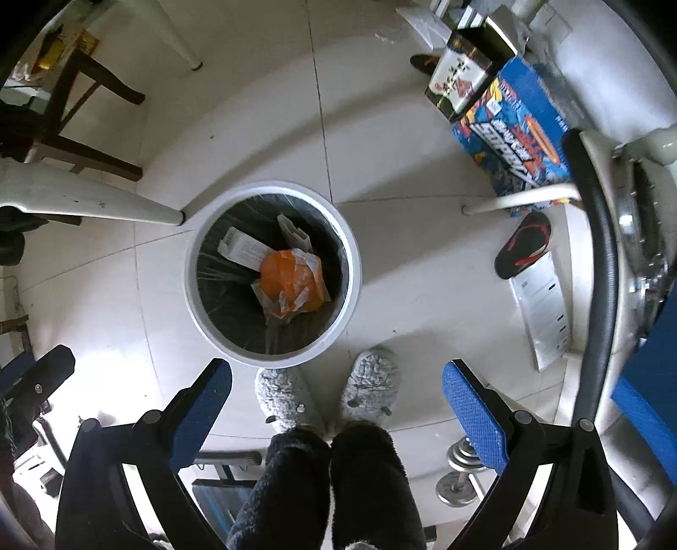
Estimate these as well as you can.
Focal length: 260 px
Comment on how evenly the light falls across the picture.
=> Uneven, with bright patches and shadows
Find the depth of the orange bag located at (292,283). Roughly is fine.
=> About 16 in
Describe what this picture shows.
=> A top-down view of a lined bin with some rubbish in it on a tiled floor, with someone's fuzzy slippers beside it and boxes, furniture legs and a sandal around.
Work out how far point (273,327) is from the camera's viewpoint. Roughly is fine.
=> About 17 in
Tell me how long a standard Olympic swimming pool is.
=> A standard Olympic swimming pool is 50 metres long.
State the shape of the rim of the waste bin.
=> The rim of the waste bin is round.
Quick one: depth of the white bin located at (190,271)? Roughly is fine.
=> About 13 in
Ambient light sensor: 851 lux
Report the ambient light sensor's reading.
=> 851 lux
